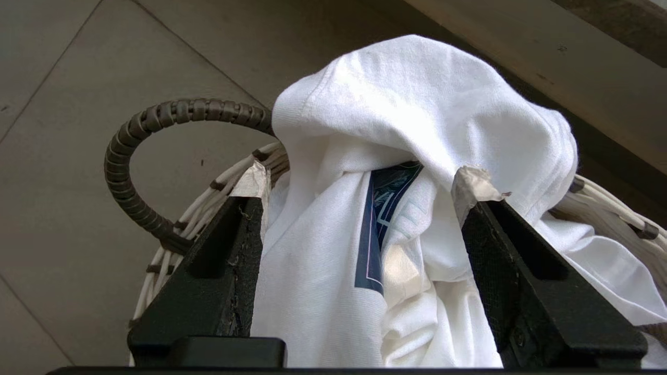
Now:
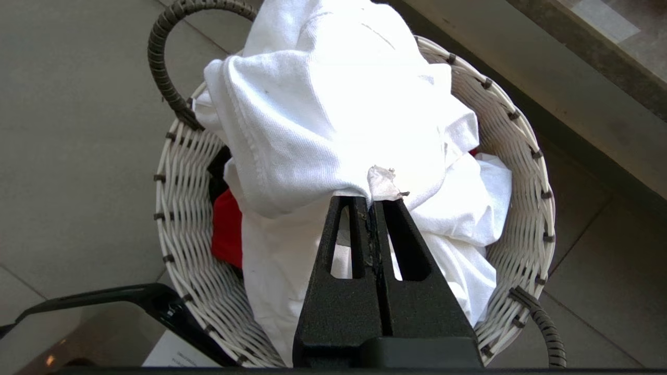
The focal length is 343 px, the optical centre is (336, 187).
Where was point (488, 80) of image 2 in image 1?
[647, 223]
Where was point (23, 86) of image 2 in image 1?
[76, 145]
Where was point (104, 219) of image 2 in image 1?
[134, 287]
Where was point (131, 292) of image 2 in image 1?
out of view
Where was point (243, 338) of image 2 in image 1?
out of view
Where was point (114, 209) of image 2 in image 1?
[144, 277]
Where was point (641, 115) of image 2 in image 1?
out of view
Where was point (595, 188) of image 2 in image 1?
out of view
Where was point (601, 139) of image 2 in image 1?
out of view
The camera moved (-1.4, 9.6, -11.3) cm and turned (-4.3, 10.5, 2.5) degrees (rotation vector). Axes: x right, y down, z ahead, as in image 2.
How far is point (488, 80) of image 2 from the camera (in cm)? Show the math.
Same point in image 1: (647, 223)
Lens distortion: small
With the camera's turn undone = (647, 223) rotated by (4.3, -10.5, -2.5) degrees = (548, 184)
Parallax in y = 184 - 80 = 104 px
Pixels from centre = 184 - 187 = -3 px
Depth = (focal length · move down - pixels from centre · move ahead) / parallax = (343 · 9.6 - (-3) · (-11.3)) / 104 = (3292.8 - 33.9) / 104 = 3258.9 / 104 = 31.3 cm
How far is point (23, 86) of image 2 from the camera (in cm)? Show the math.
Same point in image 1: (76, 145)
Lens distortion: small
With the camera's turn undone = (76, 145) rotated by (4.3, -10.5, -2.5) degrees = (-48, 123)
Parallax in x = -48 - 23 = -71 px
Pixels from centre = -48 - 336 = -384 px
Depth = (focal length · move right - pixels from centre · move ahead) / parallax = (343 · (-1.4) - (-384) · (-11.3)) / (-71) = (-480.2 - 4339.2) / (-71) = -4819.4 / (-71) = 67.9 cm
